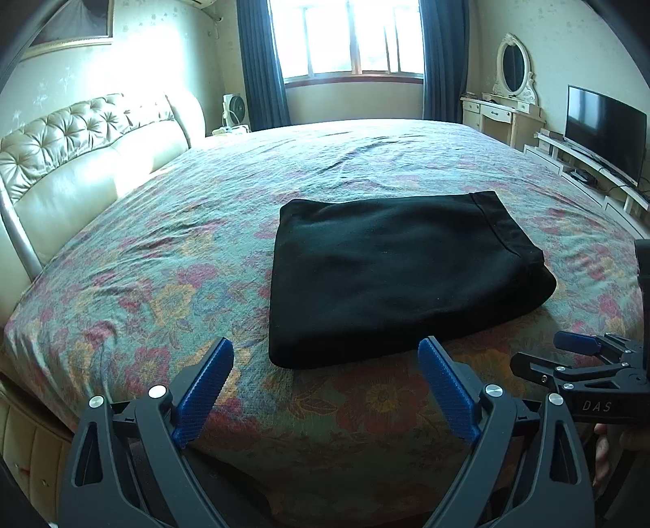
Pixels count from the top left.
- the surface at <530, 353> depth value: 15.9 centimetres
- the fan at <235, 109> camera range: 208.5 centimetres
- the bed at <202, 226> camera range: 41.6 centimetres
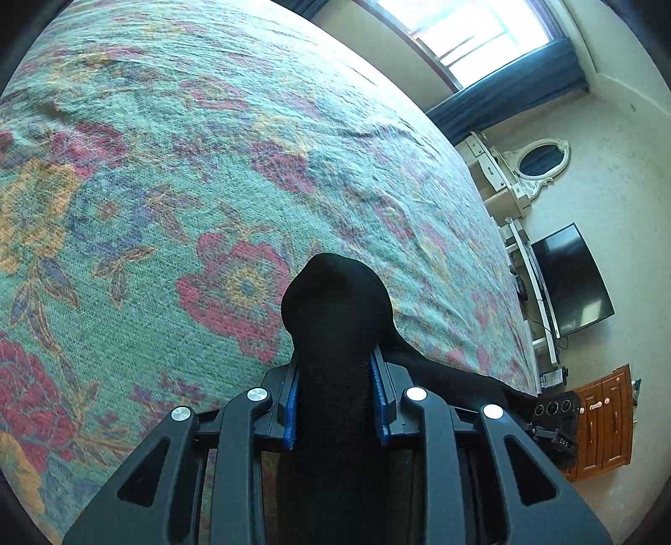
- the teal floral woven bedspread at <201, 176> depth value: 14.7 centimetres
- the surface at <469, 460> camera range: 5.9 centimetres
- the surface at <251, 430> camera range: 6.1 centimetres
